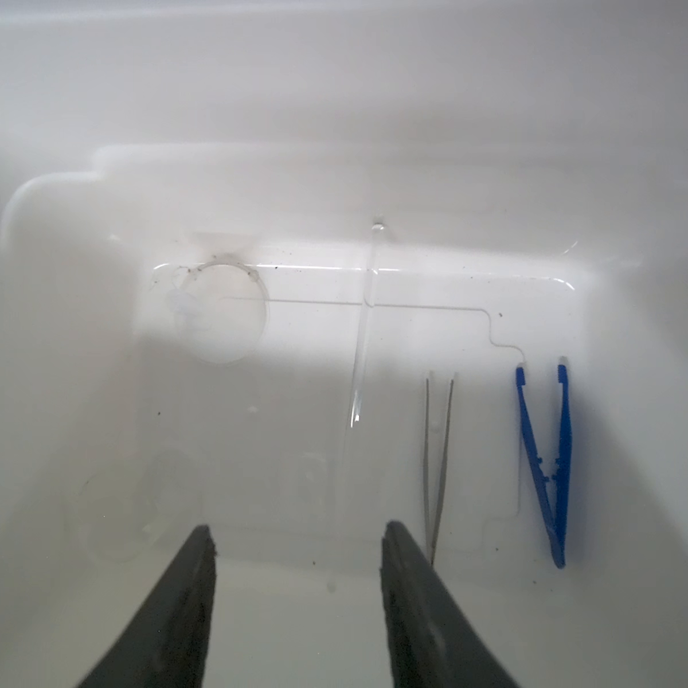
- If the dark blue tweezers at x=554, y=519 were slid straight up to the top edge of the photo, would it still be in the right half?
- Yes
- Which side border of the image, left or right, has less space between it and the dark blue tweezers at x=554, y=519?
- Right
